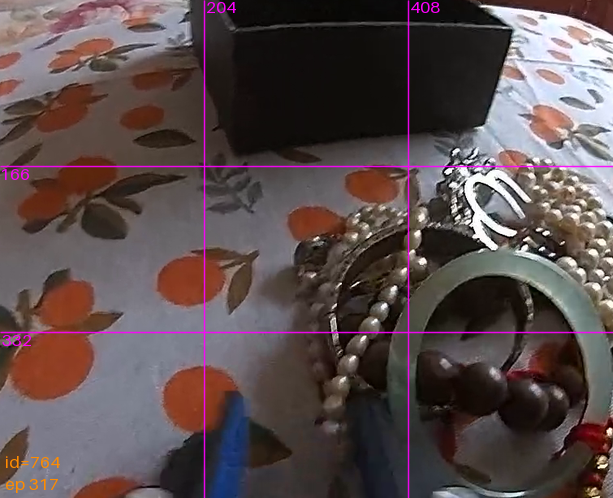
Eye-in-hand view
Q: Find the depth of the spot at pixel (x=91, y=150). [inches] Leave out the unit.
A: 8.0
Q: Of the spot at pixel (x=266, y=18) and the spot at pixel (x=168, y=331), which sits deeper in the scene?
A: spot at pixel (x=266, y=18)
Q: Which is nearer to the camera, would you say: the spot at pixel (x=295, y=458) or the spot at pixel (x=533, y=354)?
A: spot at pixel (x=295, y=458)
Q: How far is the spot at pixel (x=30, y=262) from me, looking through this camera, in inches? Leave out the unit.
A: 6.2
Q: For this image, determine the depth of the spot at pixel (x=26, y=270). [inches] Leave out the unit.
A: 6.1
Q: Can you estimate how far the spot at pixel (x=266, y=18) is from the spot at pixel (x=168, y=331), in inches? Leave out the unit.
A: 8.2
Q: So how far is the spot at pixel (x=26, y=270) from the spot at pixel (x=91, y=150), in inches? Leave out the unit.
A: 2.7
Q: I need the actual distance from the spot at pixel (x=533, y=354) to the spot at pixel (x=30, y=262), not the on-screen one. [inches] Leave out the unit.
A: 6.9
